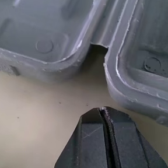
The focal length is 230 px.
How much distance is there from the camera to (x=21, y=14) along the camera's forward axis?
119mm

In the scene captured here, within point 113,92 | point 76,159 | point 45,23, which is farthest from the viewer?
point 45,23

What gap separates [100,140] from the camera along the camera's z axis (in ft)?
0.223

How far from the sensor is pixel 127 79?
85 mm

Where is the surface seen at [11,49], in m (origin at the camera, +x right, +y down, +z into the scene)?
(-0.035, -0.017, 0.111)

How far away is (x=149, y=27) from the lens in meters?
0.111

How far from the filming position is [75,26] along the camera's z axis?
0.114 m

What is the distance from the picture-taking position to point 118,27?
3.76 inches

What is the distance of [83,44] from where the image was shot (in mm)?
94

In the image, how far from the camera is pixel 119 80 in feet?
0.280

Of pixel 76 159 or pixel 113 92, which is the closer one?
pixel 76 159

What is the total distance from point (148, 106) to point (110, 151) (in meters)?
0.024

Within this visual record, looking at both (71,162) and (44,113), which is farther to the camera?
(44,113)

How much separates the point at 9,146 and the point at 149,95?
0.062 metres

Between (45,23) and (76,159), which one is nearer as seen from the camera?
(76,159)

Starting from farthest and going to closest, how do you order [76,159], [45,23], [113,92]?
[45,23], [113,92], [76,159]

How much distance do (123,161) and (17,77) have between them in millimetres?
68

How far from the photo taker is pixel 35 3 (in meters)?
0.120

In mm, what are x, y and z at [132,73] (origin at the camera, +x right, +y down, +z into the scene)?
(19, -4, 90)

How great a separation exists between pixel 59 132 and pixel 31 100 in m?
0.020

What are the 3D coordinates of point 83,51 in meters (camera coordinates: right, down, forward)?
(0.000, -0.013, 0.094)
